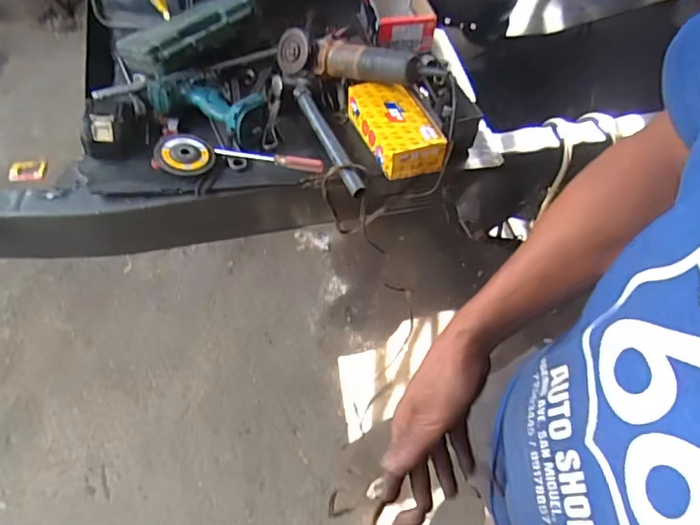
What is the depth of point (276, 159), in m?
0.88
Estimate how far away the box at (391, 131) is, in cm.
93.6
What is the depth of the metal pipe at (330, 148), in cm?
93.5
